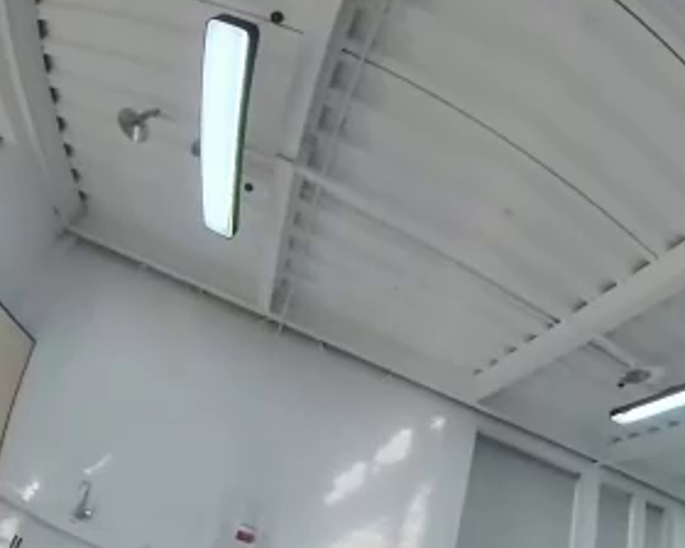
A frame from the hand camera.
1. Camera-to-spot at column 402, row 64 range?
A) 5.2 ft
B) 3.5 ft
A
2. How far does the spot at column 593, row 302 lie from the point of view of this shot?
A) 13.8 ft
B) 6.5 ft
B
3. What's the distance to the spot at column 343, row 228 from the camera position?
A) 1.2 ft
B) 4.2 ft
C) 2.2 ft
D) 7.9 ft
D
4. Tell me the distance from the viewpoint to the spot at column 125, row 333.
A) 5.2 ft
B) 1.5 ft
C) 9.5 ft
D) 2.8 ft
C
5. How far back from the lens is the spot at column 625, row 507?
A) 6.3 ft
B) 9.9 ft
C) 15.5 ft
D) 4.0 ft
B
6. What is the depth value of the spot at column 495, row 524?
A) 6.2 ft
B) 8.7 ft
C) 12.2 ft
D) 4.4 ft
B
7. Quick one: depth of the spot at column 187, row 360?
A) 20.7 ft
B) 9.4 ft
B
